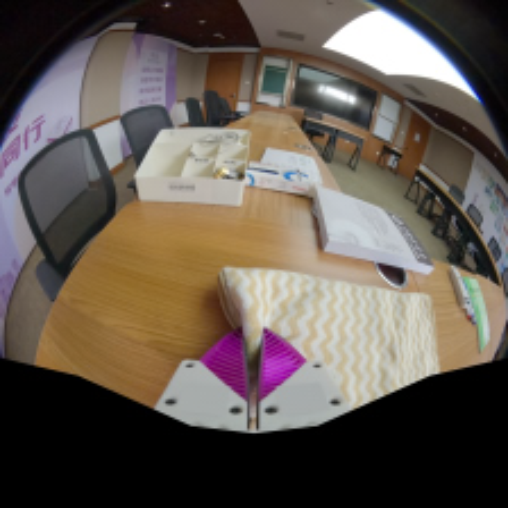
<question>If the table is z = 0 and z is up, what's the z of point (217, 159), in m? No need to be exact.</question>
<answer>roughly 0.07 metres</answer>
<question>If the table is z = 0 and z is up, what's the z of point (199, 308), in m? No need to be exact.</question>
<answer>roughly 0.00 metres</answer>
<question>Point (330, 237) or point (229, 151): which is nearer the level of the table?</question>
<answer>point (330, 237)</answer>
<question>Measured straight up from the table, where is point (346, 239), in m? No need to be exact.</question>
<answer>roughly 0.03 metres</answer>
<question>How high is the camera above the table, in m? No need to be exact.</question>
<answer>roughly 0.20 metres</answer>
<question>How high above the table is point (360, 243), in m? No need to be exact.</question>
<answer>roughly 0.03 metres</answer>
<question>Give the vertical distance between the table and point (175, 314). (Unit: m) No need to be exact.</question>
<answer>roughly 0.00 metres</answer>
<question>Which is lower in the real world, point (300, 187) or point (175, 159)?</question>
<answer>point (300, 187)</answer>
